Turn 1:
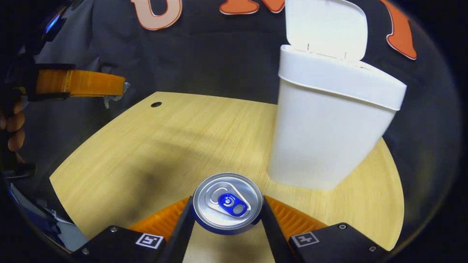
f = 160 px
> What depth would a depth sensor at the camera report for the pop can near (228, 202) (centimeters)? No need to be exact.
approximately 12 centimeters
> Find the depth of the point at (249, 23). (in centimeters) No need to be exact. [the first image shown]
approximately 35 centimeters
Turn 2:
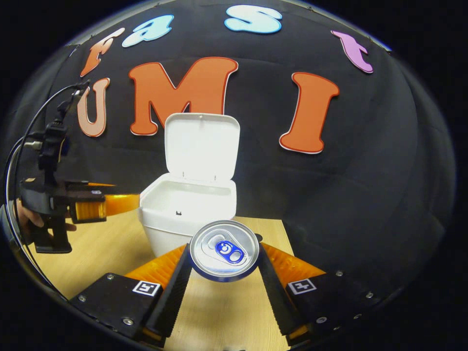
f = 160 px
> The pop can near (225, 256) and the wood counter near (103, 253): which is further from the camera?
the wood counter
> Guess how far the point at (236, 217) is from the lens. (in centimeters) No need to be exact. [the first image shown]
approximately 11 centimeters
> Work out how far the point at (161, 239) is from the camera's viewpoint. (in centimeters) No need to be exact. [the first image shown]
approximately 6 centimeters
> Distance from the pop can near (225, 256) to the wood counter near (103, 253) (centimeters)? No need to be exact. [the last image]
approximately 51 centimeters
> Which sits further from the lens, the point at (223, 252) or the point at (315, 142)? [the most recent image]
the point at (315, 142)
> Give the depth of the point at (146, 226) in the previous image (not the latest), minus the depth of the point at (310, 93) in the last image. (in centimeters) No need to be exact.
-28 centimeters
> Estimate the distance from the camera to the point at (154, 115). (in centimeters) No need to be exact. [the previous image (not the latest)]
approximately 53 centimeters
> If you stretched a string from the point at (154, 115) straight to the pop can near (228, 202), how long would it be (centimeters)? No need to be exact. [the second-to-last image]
approximately 53 centimeters
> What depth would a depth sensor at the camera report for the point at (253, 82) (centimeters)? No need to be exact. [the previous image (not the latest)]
approximately 53 centimeters
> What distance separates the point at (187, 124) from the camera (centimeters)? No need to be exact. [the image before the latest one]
approximately 49 centimeters
